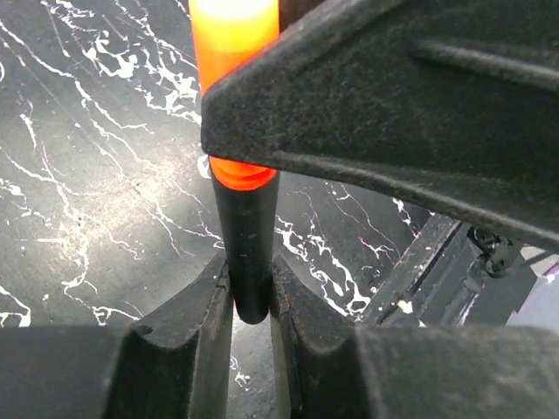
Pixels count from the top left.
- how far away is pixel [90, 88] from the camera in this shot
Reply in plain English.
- Roughly 305mm from the viewpoint.
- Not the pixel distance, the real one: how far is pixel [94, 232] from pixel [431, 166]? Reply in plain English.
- ~279mm
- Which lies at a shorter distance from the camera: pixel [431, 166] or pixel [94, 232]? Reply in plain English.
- Pixel [431, 166] is closest.
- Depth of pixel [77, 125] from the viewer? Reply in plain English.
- 294mm.
